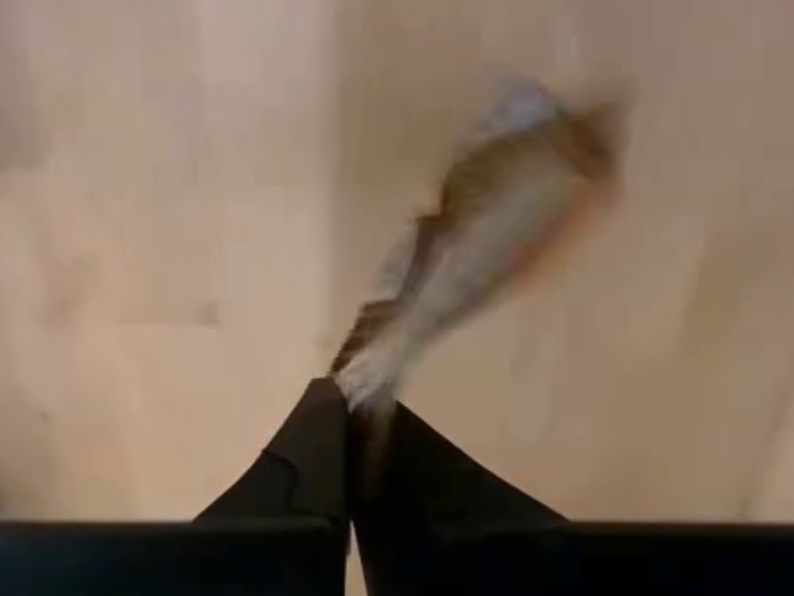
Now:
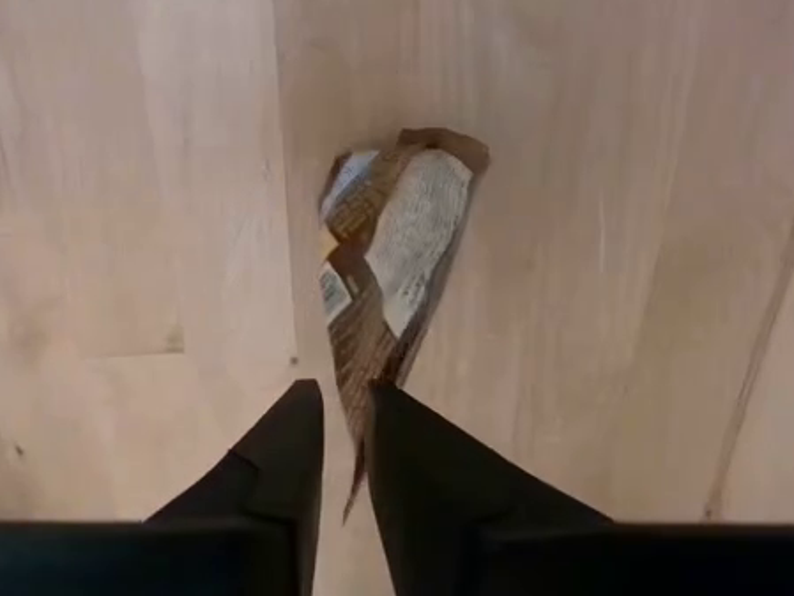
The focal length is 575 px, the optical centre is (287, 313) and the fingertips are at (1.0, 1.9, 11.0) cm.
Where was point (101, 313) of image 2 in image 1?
[138, 281]
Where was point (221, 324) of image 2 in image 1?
[257, 299]
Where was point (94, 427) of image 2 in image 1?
[122, 395]
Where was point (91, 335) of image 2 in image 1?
[126, 303]
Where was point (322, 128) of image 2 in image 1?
[378, 116]
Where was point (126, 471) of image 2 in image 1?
[149, 442]
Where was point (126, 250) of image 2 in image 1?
[168, 219]
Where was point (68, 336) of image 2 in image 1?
[103, 303]
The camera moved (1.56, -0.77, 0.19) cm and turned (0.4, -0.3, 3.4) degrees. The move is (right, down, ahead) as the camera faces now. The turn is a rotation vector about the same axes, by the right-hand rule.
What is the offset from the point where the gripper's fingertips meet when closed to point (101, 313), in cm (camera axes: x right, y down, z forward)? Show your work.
In image 1: (138, 281)
Lens distortion: small
With the camera's turn undone = (138, 281) rotated by (-0.4, 0.3, -3.4) degrees = (140, 294)
Parallax in x = 140 - 101 = 39 px
Pixels from centre = 140 - 287 = -147 px
Depth = (focal length * move right - pixels from centre * move ahead) / parallax = (575 * 1.56 - (-147) * 0.19) / 39 = (897 - (-27.93)) / 39 = 924.93 / 39 = 23.7 cm
Right of the camera = (x - centre x) * depth / focal length = (101 - 287) * 23.7 / 575 = -7.7 cm
Down from the camera = (y - centre y) * depth / focal length = (313 - 313) * 23.7 / 575 = 0.0 cm
From the fingertips = (right, down, depth) - fingertips = (-7.7, 0.0, 23.7) - (1.0, 1.9, 11.0) = (-8.7, -1.9, 12.7) cm
Between the fingers? no
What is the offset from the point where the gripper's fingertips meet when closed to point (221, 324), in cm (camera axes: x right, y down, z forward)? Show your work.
In image 1: (257, 299)
Lens distortion: small
With the camera's turn undone = (257, 299) rotated by (-0.4, 0.3, -3.4) degrees = (259, 305)
Parallax in x = 259 - 221 = 38 px
Pixels from centre = 259 - 287 = -28 px
Depth = (focal length * move right - pixels from centre * move ahead) / parallax = (575 * 1.56 - (-28) * 0.19) / 38 = (897 - (-5.32)) / 38 = 902.32 / 38 = 23.7 cm
Right of the camera = (x - centre x) * depth / focal length = (221 - 287) * 23.7 / 575 = -2.7 cm
Down from the camera = (y - centre y) * depth / focal length = (324 - 313) * 23.7 / 575 = 0.5 cm
From the fingertips = (right, down, depth) - fingertips = (-2.7, 0.5, 23.7) - (1.0, 1.9, 11.0) = (-3.7, -1.4, 12.7) cm
Between the fingers? no
